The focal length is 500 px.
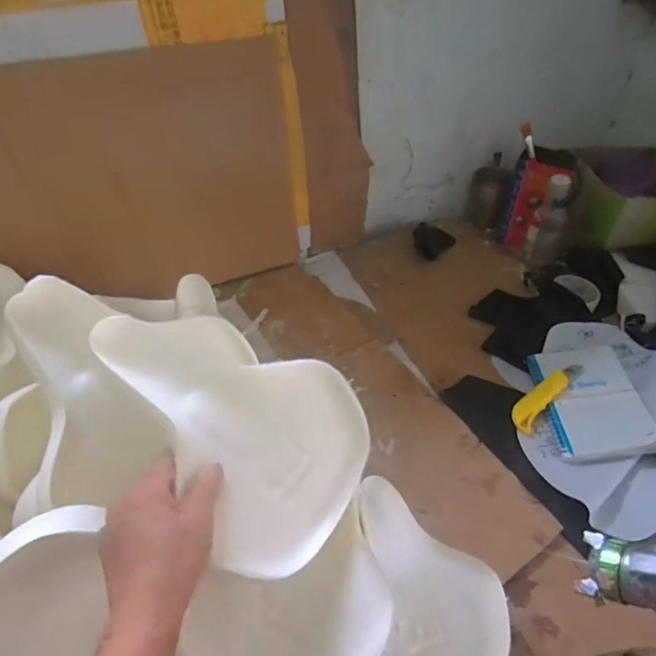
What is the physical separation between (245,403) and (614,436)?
0.559 meters

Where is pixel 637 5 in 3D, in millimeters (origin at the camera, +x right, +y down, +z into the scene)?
(679, -705, 1074)

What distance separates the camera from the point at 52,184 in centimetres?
78.8

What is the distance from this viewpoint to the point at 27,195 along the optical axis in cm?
78.1

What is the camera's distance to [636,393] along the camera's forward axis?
0.740 meters

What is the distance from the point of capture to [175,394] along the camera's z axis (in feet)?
1.406

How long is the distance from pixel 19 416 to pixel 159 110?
50.6 cm

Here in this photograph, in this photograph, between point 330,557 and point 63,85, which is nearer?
point 330,557

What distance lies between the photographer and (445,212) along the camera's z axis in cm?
117.8

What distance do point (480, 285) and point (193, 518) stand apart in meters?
0.775

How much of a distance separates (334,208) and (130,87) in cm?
41.0

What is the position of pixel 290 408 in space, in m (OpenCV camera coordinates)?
(-0.033, 0.074, 0.458)

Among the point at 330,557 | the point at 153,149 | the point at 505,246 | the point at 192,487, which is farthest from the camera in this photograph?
the point at 505,246

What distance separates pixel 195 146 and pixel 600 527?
83.4 cm

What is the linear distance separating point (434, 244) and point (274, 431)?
2.274 ft

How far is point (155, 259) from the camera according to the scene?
0.900 meters

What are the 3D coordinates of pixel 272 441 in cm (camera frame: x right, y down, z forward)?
(-4.8, 10.1, 44.7)

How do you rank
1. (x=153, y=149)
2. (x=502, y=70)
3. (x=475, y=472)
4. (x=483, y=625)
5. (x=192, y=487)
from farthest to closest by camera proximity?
(x=502, y=70) > (x=153, y=149) > (x=475, y=472) > (x=483, y=625) > (x=192, y=487)

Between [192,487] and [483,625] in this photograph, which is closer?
[192,487]

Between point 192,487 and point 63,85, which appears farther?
point 63,85

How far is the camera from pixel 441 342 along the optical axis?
0.880 metres

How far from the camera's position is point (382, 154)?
3.438ft

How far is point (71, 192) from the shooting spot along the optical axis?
802 mm
